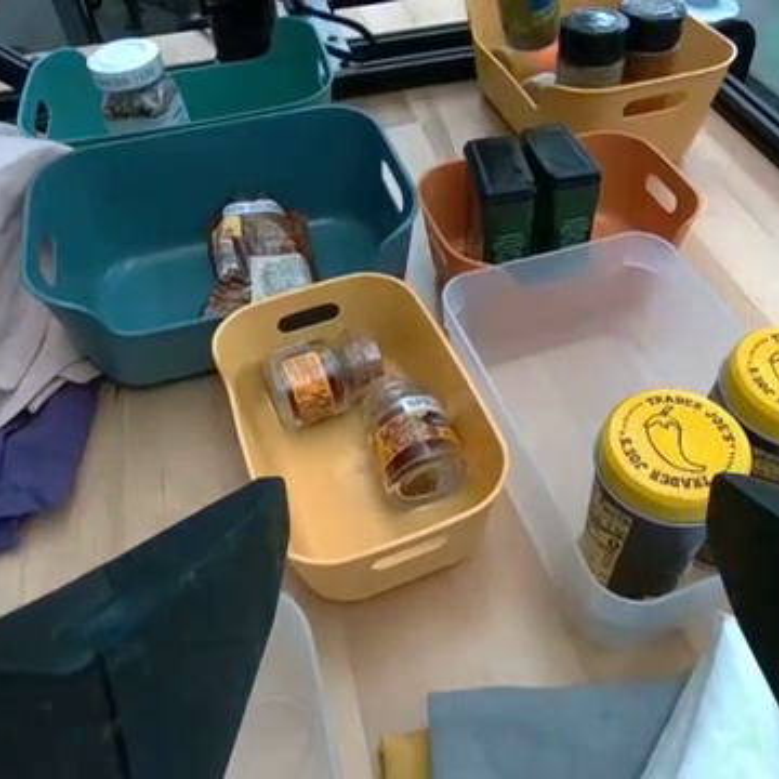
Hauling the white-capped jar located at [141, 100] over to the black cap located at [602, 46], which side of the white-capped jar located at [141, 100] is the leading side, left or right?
right
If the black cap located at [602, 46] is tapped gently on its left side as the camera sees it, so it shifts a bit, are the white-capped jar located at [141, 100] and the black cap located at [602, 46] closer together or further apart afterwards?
further apart
